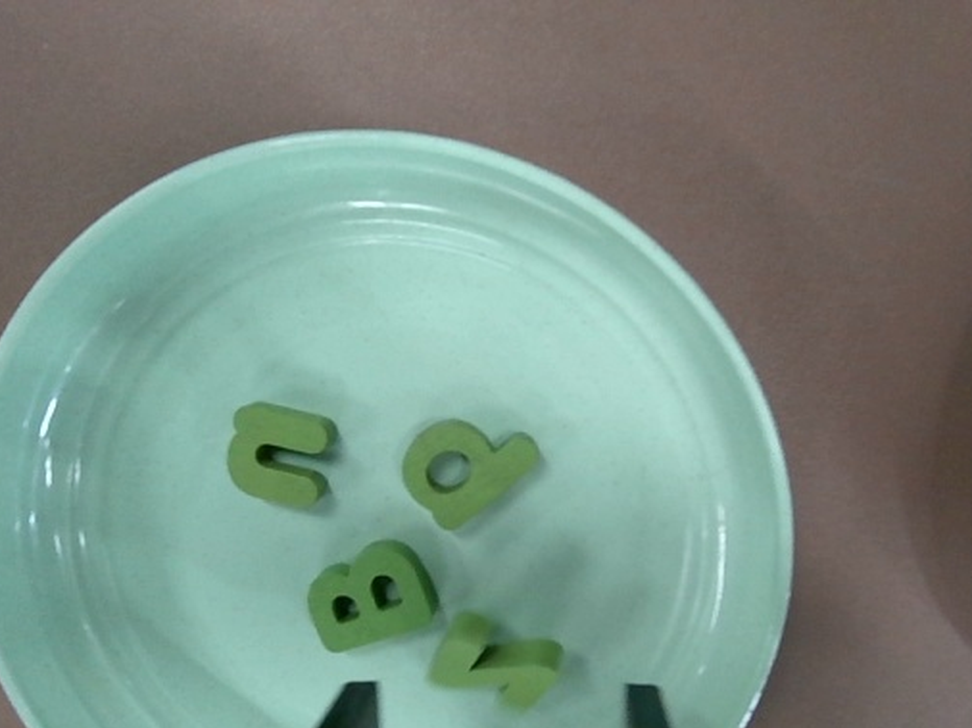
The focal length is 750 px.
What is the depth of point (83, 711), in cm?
19.3
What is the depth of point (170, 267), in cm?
17.4
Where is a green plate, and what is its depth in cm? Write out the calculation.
Pixel: (137, 231)
Endpoints: (9, 327), (755, 706)
Size in the image = sqrt((755 - 9)**2 + (706 - 327)**2) = 837 px
Actual size ~ 19.4 cm
Distance from the camera = focal length * actual size / size in the image = 750 * 19.4 / 837 = 17.4 cm
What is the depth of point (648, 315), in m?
0.177
